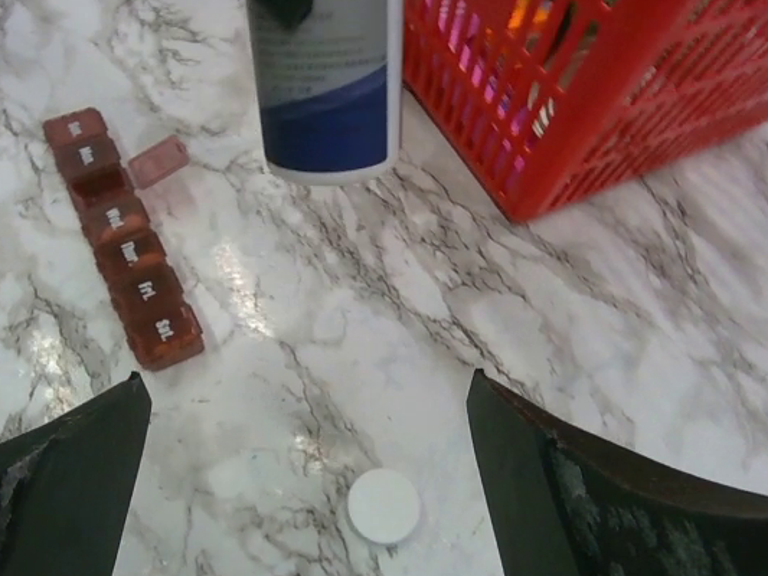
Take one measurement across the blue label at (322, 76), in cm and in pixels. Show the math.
Real size: about 4.3 cm
Edges: (255, 78), (386, 75)
Size in the image = sqrt((386 - 255)^2 + (78 - 75)^2) = 131 px
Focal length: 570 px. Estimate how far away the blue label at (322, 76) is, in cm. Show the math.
Depth = focal length * real size / size in the image = 570 * 4.3 / 131 = 18.7 cm
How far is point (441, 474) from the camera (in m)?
0.317
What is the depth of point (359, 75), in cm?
17.5
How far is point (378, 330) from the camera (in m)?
0.354
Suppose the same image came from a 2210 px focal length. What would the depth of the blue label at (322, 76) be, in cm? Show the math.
Depth = focal length * real size / size in the image = 2210 * 4.3 / 131 = 72.5 cm
